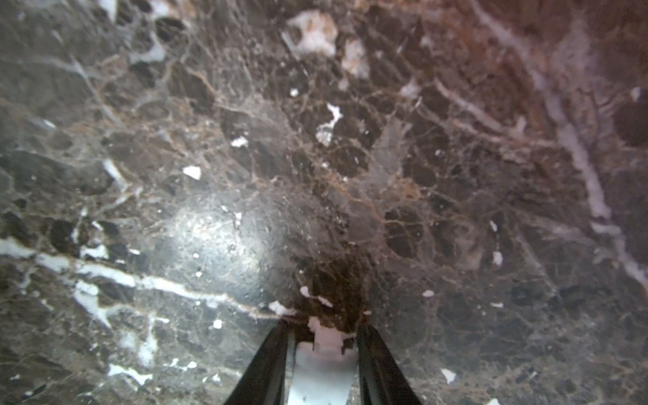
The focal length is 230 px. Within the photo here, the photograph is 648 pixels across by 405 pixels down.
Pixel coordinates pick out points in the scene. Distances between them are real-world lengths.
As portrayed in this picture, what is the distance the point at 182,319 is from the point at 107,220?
4.7 cm

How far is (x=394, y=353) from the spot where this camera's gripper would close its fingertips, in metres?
0.03

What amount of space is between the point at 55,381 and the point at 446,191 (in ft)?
0.62

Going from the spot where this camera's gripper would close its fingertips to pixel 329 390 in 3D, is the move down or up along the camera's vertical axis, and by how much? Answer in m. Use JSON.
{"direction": "down", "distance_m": 0.019}

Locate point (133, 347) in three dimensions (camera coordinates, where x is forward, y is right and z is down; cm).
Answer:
(10.0, -8.3, 5.7)

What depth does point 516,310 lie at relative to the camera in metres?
0.09

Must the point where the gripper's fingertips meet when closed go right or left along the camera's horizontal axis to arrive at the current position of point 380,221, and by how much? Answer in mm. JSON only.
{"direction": "right", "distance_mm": 23}

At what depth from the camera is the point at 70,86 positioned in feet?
0.25

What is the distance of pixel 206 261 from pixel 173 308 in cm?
2.6

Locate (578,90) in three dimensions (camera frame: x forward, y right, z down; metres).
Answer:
(0.074, 0.084, -0.037)

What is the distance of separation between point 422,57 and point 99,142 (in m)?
0.11

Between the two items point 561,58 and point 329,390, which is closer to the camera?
point 561,58

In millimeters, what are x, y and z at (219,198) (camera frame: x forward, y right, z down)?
(84, -38, -4)

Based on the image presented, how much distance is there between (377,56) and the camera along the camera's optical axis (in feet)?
0.24

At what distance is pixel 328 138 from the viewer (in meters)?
0.08

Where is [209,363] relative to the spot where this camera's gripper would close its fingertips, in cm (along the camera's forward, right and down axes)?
(0.7, -4.9, 1.4)

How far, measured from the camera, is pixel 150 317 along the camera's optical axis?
96 mm

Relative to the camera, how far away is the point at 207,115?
77mm

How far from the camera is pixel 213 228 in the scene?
8.7cm

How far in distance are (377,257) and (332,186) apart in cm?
3.1

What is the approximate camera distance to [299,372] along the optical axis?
0.306ft

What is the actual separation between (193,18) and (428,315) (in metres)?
0.13

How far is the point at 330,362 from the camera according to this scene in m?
0.09
